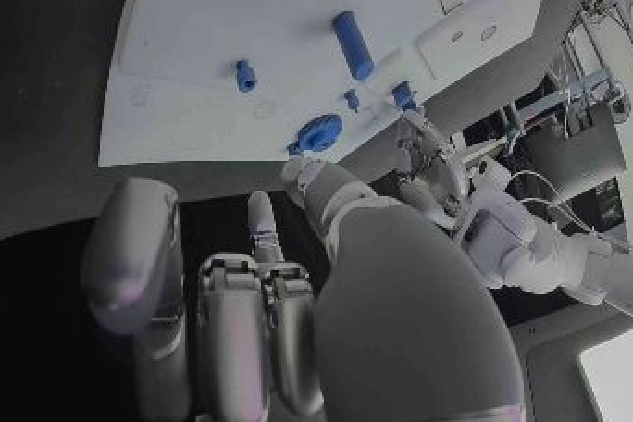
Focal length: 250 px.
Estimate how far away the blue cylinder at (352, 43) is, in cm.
14.6
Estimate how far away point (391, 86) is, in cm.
26.3
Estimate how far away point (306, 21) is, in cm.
13.5
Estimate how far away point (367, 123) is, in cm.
36.1
